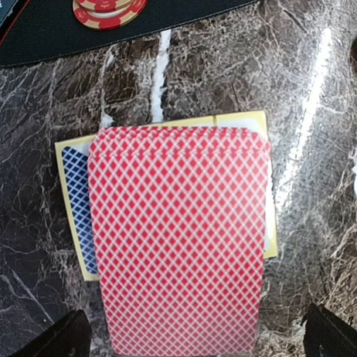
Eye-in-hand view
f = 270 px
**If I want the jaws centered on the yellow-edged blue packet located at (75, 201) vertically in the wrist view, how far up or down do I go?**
up: 1.5 inches

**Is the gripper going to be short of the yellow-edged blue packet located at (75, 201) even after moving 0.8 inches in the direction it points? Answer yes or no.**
yes

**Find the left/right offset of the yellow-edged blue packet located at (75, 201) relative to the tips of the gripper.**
left: 2.1 inches

